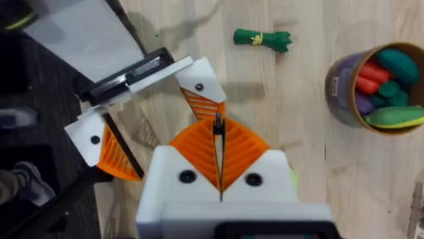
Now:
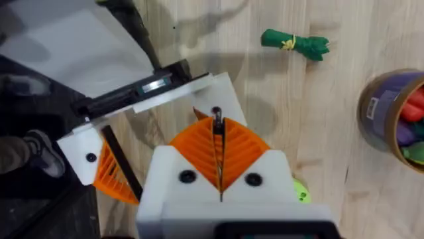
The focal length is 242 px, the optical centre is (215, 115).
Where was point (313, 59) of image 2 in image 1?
[280, 51]
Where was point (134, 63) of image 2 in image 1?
[128, 47]
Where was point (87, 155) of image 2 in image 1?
[92, 138]
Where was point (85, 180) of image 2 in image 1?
[90, 161]
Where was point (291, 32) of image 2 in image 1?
[258, 30]
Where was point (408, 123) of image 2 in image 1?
[366, 95]
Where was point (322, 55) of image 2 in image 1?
[287, 46]
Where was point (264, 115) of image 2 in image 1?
[244, 105]
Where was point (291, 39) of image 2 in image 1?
[258, 35]
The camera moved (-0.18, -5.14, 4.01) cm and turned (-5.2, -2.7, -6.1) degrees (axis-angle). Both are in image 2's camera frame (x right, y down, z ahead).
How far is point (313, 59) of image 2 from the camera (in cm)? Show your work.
Same point in image 1: (280, 51)
Lens distortion: small
Without the rotation = (280, 51) rotated by (5.2, 2.7, 6.1) degrees = (302, 34)
Shift in y = 34 - 59 = -25 px
Pixels from centre = 34 - 115 = -81 px
Depth = (focal length * move down - pixels from centre * move ahead) / shift = (242 * (-5.14) - (-81) * 4.01) / (-25) = (-1243.88 - (-324.81)) / (-25) = -919.07 / (-25) = 36.8 cm
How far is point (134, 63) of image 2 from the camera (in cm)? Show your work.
Same point in image 1: (128, 47)
Lens distortion: small
Without the rotation = (128, 47) rotated by (5.2, 2.7, 6.1) degrees = (147, 15)
Shift in y = 15 - 63 = -48 px
Pixels from centre = 15 - 115 = -100 px
Depth = (focal length * move down - pixels from centre * move ahead) / shift = (242 * (-5.14) - (-100) * 4.01) / (-48) = (-1243.88 - (-401)) / (-48) = -842.88 / (-48) = 17.6 cm
